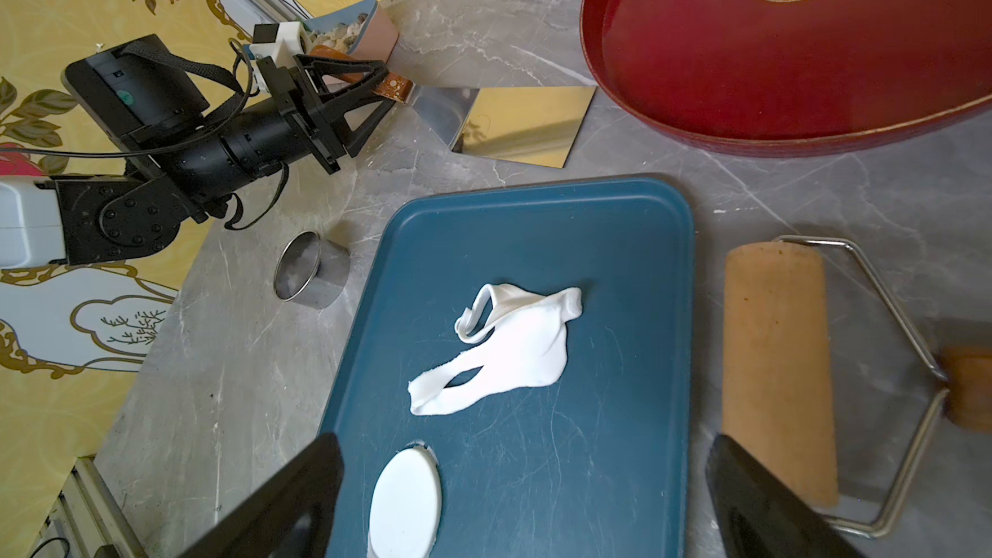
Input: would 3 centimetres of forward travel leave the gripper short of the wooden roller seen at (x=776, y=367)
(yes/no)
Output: yes
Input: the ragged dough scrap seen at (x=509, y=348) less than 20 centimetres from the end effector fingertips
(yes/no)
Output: yes
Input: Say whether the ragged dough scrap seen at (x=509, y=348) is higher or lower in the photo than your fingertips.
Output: The ragged dough scrap seen at (x=509, y=348) is higher in the photo.
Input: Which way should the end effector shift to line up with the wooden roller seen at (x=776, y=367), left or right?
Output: Easy: right.
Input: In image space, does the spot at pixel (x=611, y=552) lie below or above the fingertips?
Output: The spot at pixel (x=611, y=552) appears below the fingertips in the frame.
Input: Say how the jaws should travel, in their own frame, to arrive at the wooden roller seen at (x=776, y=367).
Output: You'd move 10.4 centimetres right, 2.5 centimetres down and 5.4 centimetres forward.
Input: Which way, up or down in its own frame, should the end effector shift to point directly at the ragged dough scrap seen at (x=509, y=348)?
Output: Shift down.
